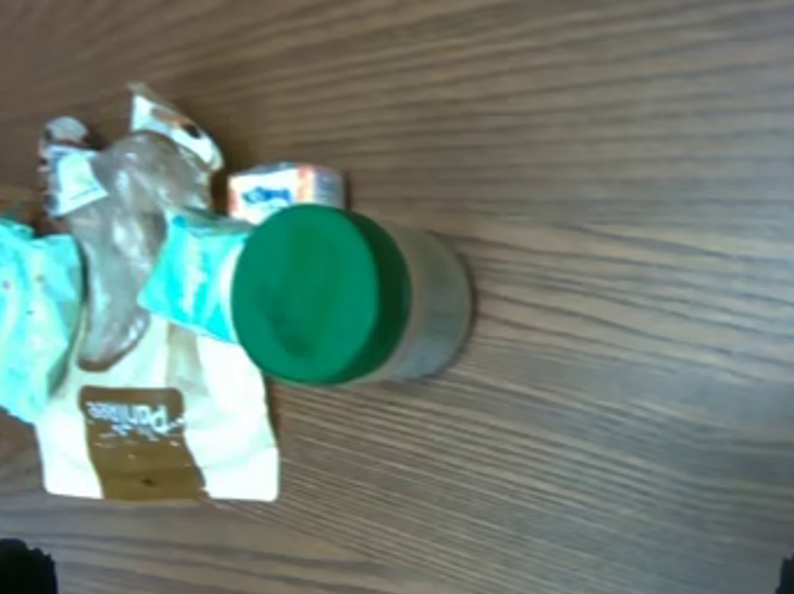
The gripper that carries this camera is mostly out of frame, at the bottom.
> What's the left-right separation from the fingertips to the jar @ (x=349, y=284)? Use cm. Digits only. Use signs: + is right.
-3
> How far is the teal packet @ (x=33, y=265) from my fingertips? Use cm. Digits only.
39
> What's the remaining forward stroke to the jar @ (x=349, y=284)? Use cm. Digits only.
17
